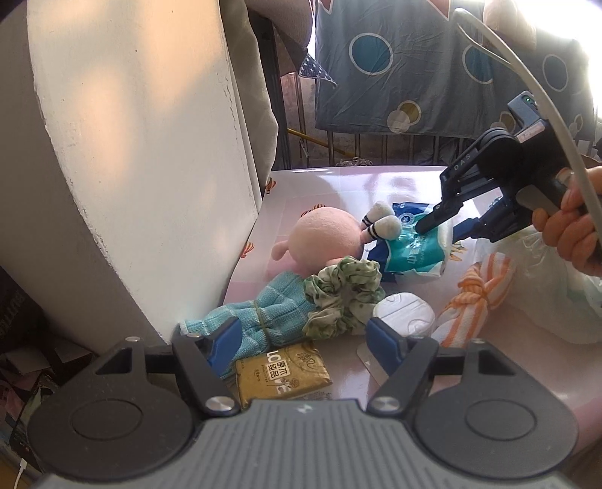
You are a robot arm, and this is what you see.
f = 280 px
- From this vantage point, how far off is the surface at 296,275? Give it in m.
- 0.299m from the camera.
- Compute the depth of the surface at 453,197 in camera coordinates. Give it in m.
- Depth: 0.234m.
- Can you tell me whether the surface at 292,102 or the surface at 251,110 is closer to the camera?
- The surface at 251,110 is nearer.
